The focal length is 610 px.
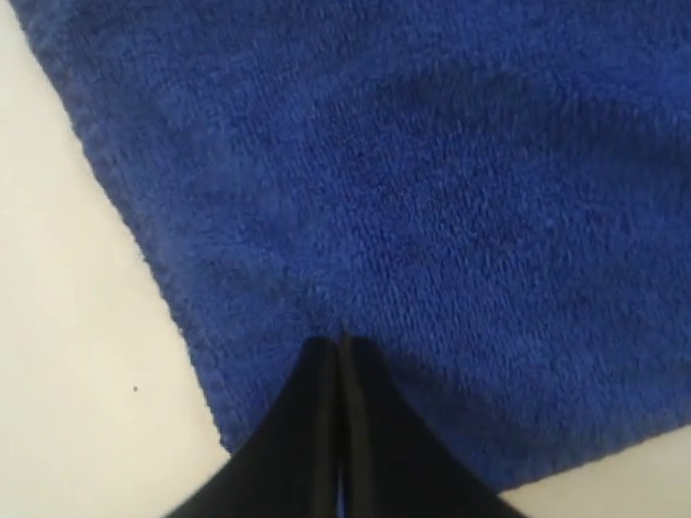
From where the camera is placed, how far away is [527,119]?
0.116 m

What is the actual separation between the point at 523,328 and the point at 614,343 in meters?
0.018

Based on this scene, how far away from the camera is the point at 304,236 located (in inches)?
4.82

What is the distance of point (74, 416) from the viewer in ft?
0.464

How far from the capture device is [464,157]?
0.390 feet

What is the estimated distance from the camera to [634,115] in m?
0.114

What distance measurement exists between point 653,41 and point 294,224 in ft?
0.255

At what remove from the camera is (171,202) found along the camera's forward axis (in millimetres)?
126

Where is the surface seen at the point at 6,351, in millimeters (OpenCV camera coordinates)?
(-77, 21, 140)

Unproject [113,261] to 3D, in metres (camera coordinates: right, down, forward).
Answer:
(-0.052, 0.001, 0.135)

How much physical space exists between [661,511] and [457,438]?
0.046 metres

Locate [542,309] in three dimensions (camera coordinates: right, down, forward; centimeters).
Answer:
(3.9, 1.0, 12.3)

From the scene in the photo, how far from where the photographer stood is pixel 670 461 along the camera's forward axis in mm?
131

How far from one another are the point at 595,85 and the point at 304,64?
5.5 cm

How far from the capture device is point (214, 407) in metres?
0.132

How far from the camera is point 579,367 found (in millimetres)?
124

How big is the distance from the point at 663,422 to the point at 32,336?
0.444 ft

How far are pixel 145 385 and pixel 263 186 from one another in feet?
0.179
